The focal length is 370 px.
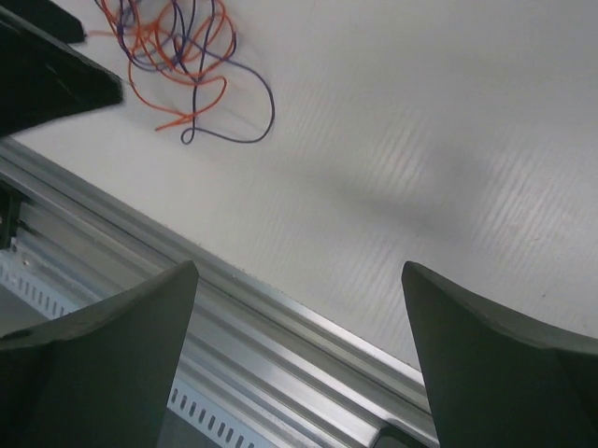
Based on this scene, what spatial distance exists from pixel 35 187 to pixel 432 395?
1.375 feet

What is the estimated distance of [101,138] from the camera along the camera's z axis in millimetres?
327

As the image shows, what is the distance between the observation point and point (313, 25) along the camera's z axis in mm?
249

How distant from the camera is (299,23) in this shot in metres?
0.252

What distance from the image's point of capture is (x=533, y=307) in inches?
8.89

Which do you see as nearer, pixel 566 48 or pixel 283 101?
pixel 566 48

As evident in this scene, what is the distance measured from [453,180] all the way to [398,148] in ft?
0.133

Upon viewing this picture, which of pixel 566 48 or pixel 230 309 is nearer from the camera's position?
pixel 566 48

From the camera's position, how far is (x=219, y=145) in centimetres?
28.7

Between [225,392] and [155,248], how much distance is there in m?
0.143

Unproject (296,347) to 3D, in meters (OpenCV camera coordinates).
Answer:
(-0.004, 0.097, 0.293)

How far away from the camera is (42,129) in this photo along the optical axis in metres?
0.350

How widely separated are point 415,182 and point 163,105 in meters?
0.210

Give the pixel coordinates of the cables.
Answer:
(181,47)

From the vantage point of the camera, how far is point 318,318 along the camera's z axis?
282 mm

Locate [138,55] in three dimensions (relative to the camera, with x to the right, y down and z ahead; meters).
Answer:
(-0.135, -0.143, 0.300)

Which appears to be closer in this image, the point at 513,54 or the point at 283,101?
the point at 513,54

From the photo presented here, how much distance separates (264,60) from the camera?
0.868 ft
